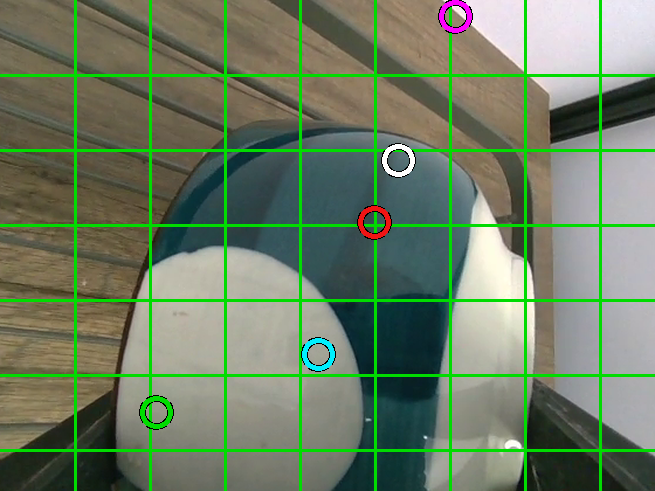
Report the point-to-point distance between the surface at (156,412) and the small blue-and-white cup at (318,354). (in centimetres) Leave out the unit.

2.5

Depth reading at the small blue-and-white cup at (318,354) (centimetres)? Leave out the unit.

6.3

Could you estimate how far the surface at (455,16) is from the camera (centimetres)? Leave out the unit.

39.3

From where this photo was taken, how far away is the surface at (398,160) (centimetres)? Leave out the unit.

8.1

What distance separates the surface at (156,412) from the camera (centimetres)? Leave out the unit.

6.5

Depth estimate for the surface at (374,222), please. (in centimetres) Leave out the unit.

7.1

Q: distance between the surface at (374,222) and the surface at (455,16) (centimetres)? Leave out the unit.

39.1

